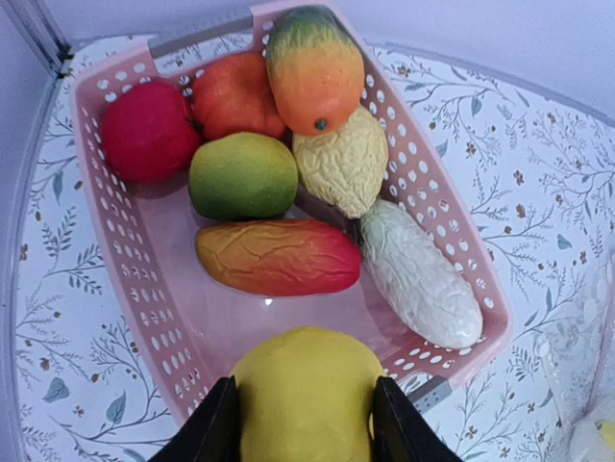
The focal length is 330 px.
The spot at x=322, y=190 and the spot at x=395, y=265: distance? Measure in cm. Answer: About 6.9 cm
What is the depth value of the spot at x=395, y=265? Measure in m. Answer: About 0.208 m
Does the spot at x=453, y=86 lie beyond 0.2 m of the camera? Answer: Yes
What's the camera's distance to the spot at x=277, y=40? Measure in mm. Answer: About 184 mm
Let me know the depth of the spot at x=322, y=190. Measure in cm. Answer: About 21.8 cm
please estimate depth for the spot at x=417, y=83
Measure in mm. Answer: About 317 mm
